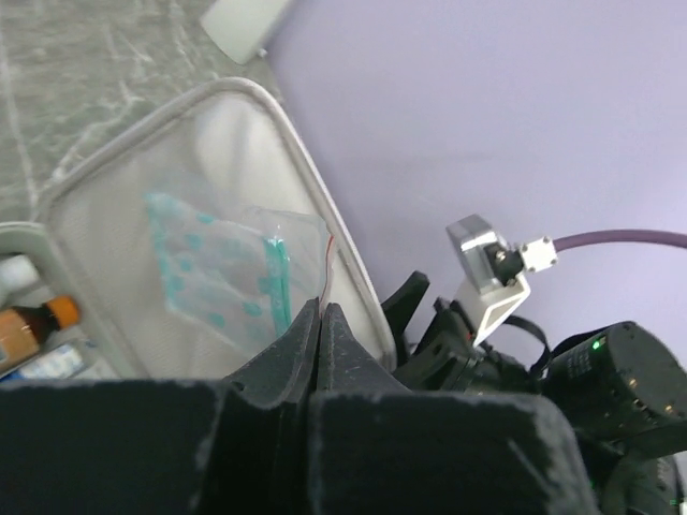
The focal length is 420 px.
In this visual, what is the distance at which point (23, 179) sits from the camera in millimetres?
414

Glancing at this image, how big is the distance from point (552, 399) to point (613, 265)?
36.3 centimetres

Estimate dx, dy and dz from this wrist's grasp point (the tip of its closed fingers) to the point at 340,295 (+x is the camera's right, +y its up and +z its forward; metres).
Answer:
(0.005, -0.007, 0.141)

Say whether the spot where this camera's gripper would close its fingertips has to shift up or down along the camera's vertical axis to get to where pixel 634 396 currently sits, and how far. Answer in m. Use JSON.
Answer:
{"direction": "down", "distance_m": 0.053}

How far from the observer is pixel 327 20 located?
2.078 ft

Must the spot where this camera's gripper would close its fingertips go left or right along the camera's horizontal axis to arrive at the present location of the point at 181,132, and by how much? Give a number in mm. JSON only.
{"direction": "left", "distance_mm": 107}

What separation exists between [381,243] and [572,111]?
0.349 m

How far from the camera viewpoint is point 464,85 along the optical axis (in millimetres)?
555

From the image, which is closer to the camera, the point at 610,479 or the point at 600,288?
the point at 610,479

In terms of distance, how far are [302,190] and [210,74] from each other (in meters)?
0.422

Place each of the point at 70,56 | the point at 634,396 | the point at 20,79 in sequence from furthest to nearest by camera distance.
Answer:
1. the point at 70,56
2. the point at 20,79
3. the point at 634,396

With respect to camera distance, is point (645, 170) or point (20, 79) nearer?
point (20, 79)

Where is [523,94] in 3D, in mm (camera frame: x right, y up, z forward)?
(226, 206, 519)

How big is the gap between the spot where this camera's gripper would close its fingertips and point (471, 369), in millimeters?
114

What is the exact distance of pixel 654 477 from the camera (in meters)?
0.262

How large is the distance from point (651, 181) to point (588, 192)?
64mm

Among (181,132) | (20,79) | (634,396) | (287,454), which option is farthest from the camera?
(20,79)

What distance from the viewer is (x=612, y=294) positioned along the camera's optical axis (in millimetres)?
547

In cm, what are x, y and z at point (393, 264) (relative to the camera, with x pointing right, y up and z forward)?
(9.0, -0.7, 73.7)

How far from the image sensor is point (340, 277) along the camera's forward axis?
28.8 centimetres

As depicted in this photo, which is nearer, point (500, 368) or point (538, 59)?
point (500, 368)

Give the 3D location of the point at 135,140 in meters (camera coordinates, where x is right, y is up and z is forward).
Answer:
(-0.150, 0.087, 0.302)

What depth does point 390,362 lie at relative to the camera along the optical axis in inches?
11.85

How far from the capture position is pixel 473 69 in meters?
0.540

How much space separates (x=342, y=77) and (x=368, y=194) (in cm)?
18.9

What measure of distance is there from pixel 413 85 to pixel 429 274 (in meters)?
0.295

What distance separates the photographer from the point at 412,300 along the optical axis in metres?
0.316
